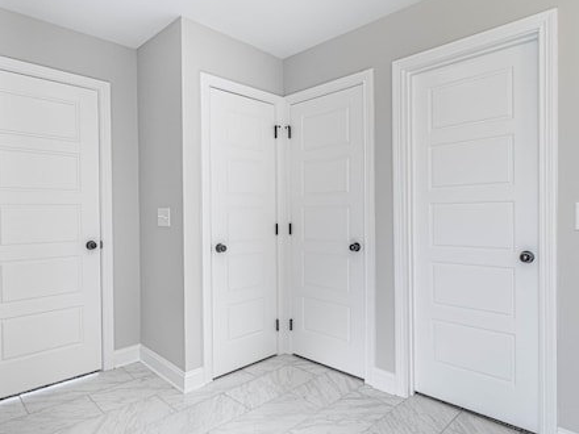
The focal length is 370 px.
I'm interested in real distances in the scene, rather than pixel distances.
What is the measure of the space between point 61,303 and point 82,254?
1.17 feet

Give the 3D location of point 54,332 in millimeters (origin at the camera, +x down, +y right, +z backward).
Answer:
(799, -1628, -2640)

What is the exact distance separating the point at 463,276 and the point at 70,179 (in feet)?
8.97

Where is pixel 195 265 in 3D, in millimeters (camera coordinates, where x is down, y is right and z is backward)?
(328, -640, -2551)

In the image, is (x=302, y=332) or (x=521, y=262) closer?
(x=521, y=262)

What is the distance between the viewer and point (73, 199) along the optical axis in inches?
107

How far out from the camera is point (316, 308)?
2.87 meters

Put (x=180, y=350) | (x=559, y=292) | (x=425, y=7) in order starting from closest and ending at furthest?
(x=559, y=292), (x=425, y=7), (x=180, y=350)

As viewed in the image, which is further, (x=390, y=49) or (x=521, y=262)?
(x=390, y=49)

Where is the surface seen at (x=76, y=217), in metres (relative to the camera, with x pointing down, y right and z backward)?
(0.00, -1.54, -2.73)

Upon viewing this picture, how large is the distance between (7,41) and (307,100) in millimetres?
2027

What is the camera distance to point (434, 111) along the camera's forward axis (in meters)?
2.20

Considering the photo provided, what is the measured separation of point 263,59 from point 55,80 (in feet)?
4.91

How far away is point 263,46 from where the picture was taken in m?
2.85

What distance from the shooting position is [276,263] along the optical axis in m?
3.05

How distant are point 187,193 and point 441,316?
1.83 m

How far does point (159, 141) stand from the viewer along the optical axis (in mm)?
2735

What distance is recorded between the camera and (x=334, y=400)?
233cm

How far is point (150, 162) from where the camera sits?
2844 millimetres

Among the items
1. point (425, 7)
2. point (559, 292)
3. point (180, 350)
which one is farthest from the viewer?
point (180, 350)

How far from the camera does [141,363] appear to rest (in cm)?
296

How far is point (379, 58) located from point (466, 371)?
2.05 m
